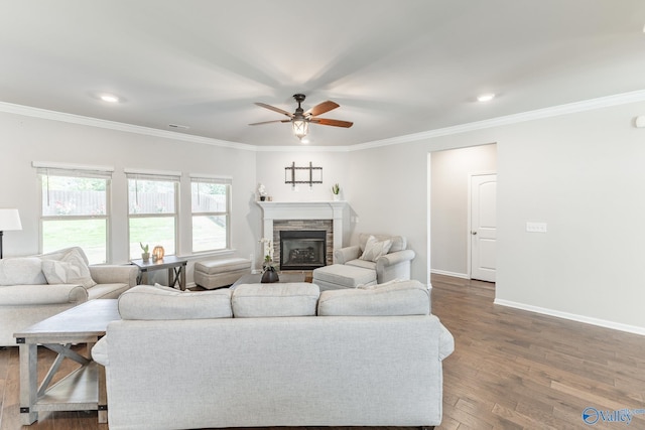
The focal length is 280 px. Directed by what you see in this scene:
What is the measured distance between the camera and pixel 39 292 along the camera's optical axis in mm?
2721

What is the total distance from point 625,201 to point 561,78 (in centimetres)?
174

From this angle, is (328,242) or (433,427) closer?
(433,427)

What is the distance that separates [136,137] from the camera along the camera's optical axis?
4398 millimetres

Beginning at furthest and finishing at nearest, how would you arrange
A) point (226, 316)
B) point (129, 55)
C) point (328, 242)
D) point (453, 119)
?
point (328, 242), point (453, 119), point (129, 55), point (226, 316)

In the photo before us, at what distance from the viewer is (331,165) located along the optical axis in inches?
234

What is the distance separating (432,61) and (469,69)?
422 millimetres

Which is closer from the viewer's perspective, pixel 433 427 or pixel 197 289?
pixel 433 427

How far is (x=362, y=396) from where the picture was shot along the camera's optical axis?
5.60ft

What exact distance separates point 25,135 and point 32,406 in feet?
11.0

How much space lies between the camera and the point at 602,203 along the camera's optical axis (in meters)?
3.39

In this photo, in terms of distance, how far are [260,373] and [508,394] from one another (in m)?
1.93

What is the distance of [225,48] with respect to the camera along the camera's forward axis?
7.26ft

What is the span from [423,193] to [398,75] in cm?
270

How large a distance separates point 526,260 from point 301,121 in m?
3.61

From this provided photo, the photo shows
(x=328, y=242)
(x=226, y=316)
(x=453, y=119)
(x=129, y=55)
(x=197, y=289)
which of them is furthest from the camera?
(x=328, y=242)

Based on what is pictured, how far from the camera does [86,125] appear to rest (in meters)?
3.95

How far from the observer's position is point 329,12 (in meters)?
1.80

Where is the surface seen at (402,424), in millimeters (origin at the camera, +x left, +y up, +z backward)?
(-497, -1300, -1741)

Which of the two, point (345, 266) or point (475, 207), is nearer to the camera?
point (345, 266)

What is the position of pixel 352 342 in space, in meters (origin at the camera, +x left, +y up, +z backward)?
(-0.18, -0.77, -1.68)

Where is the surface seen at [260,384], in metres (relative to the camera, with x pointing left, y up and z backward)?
(0.37, -1.02, -1.69)

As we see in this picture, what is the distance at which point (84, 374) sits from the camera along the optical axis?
85.7 inches
